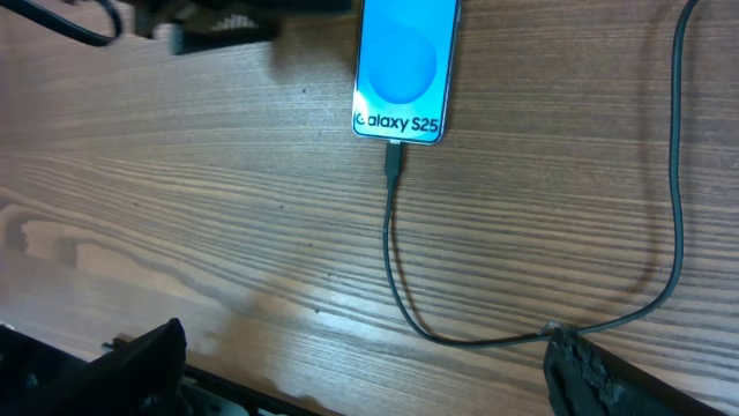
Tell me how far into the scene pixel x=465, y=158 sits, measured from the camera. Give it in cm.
26.0 cm
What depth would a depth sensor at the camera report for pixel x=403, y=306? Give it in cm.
30.0 cm
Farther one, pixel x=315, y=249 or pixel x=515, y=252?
Pixel x=315, y=249
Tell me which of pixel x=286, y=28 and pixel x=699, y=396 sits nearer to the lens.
Pixel x=699, y=396
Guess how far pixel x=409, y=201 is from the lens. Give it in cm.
28.3 cm
